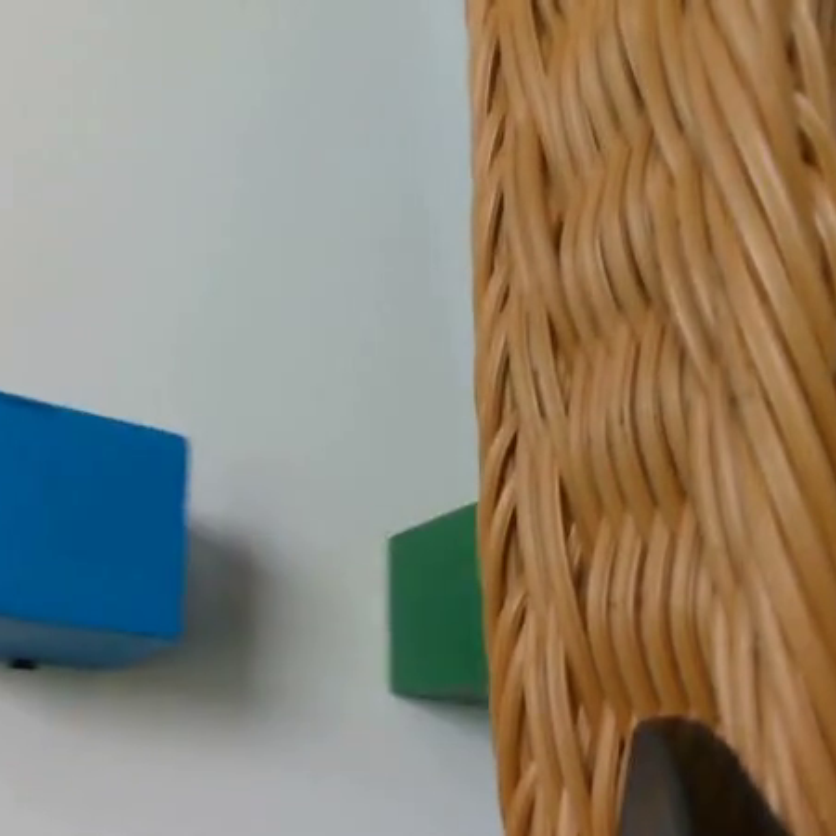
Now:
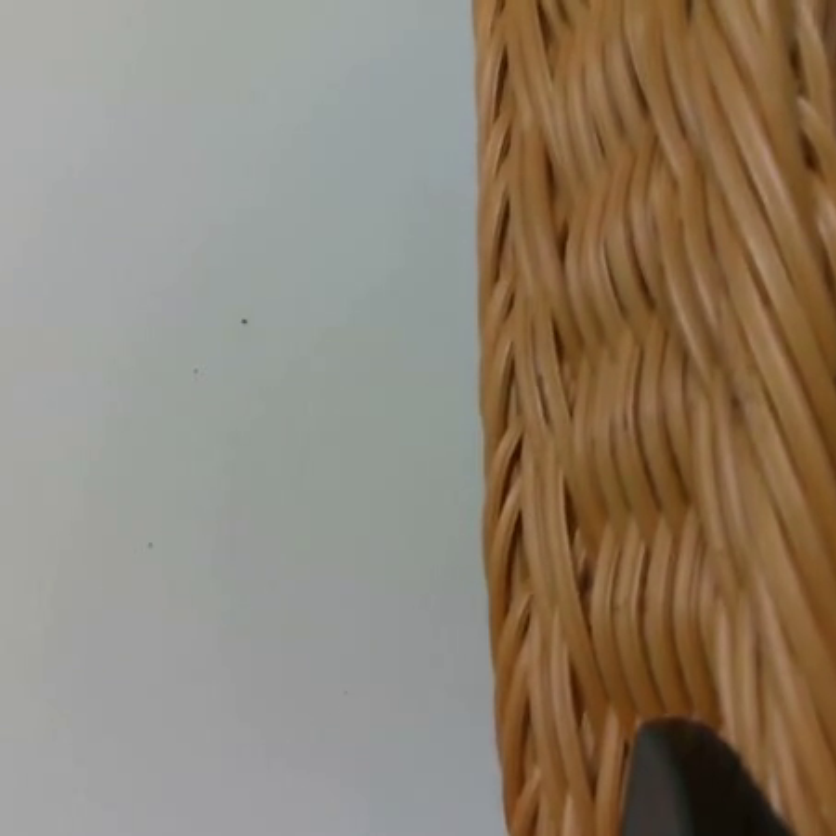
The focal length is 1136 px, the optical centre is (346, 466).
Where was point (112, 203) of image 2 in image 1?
out of view
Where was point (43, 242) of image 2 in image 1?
out of view
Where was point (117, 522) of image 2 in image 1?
out of view
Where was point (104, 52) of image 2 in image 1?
out of view
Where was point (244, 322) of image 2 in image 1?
out of view
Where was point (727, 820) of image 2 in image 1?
on the gripper
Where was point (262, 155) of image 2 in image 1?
out of view
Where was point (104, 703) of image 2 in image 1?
out of view
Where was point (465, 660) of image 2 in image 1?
out of view
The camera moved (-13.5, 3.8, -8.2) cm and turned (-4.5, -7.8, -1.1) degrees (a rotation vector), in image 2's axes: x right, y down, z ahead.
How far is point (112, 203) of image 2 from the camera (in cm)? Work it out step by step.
In image 1: out of view, so can't triangulate
Estimated depth ≈ 32.5 cm
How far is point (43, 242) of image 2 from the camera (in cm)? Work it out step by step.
In image 1: out of view, so can't triangulate
Estimated depth ≈ 31.4 cm
